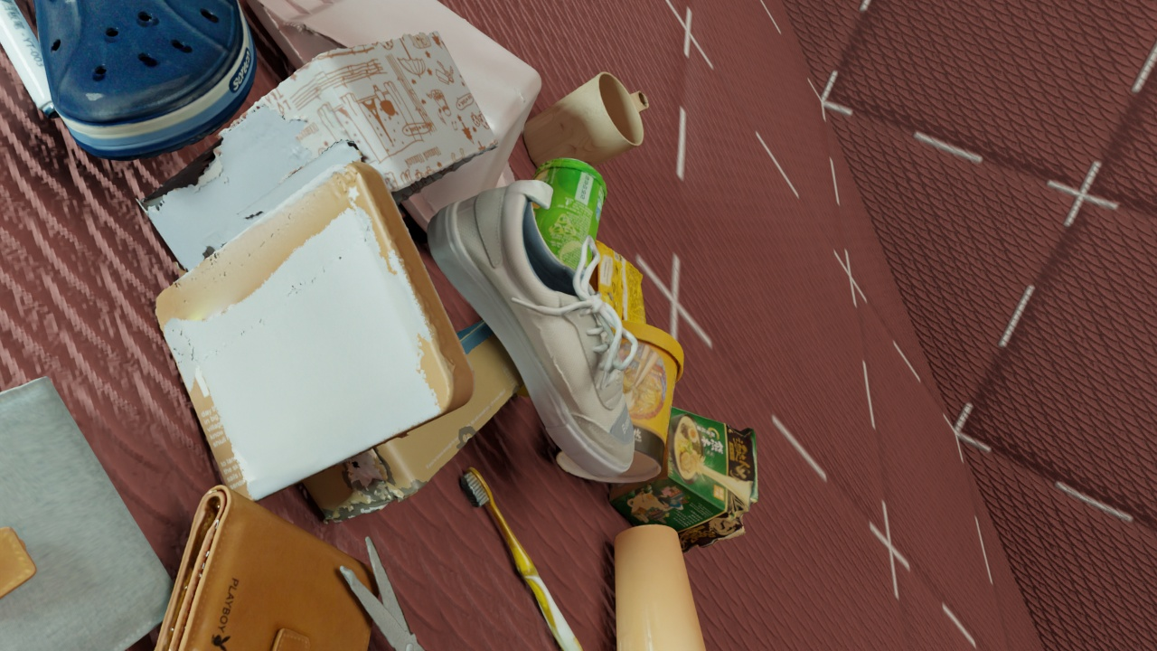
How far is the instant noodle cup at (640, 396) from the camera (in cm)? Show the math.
Endpoints: (669, 334), (595, 480)
Physical size ~ 14.7 cm
Apparent size = sqrt((669 - 595)**2 + (480 - 334)**2) = 164 px
Focal length ~ 830 px
Distance from the camera = focal length * physical size / apparent size = 830 * 14.7 / 164 = 74.4 cm
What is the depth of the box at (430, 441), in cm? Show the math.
Endpoints: (325, 520), (504, 348)
Physical size ~ 16.7 cm
Apparent size = sqrt((504 - 325)**2 + (520 - 348)**2) = 248 px
Distance from the camera = focal length * physical size / apparent size = 830 * 16.7 / 248 = 55.9 cm
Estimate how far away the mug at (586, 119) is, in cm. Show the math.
Endpoints: (535, 164), (643, 94)
Physical size ~ 14.1 cm
Apparent size = sqrt((643 - 535)**2 + (164 - 94)**2) = 129 px
Distance from the camera = focal length * physical size / apparent size = 830 * 14.1 / 129 = 90.7 cm
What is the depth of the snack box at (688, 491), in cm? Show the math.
Endpoints: (609, 489), (758, 489)
Physical size ~ 14.4 cm
Apparent size = 758 - 609 = 149 px
Distance from the camera = focal length * physical size / apparent size = 830 * 14.4 / 149 = 80.2 cm
